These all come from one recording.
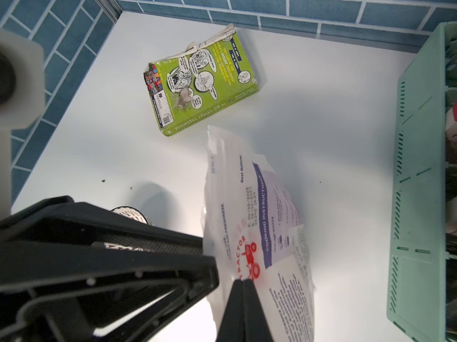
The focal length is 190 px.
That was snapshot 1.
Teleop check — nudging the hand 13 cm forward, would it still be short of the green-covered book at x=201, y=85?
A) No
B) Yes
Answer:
B)
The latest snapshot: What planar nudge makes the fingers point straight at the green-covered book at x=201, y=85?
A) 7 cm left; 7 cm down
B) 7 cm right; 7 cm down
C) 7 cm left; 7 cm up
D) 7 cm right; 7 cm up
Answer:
C)
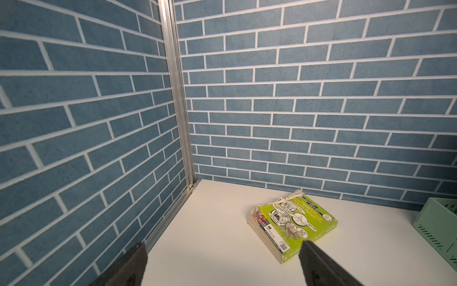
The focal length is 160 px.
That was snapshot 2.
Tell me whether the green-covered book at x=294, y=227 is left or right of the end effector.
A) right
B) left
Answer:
A)
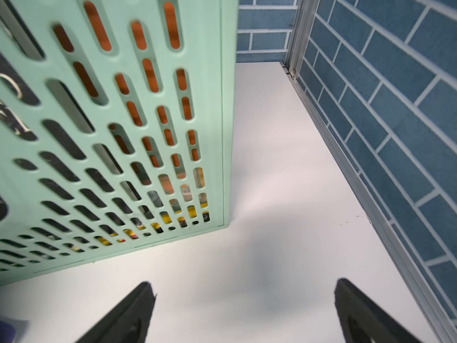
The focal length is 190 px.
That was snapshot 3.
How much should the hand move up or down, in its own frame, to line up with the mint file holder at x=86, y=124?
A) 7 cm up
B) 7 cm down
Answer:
A)
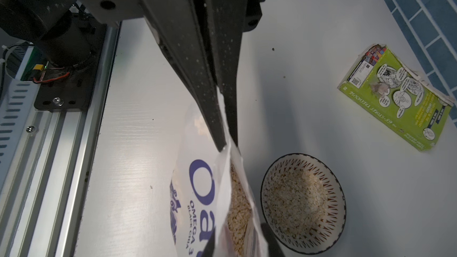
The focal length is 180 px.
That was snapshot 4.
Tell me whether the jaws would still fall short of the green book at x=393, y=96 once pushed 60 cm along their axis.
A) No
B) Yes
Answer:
A)
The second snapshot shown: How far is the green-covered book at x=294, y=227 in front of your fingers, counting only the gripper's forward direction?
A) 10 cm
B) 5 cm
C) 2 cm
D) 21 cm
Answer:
D)
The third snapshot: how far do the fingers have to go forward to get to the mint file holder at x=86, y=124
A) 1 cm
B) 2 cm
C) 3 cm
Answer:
C)
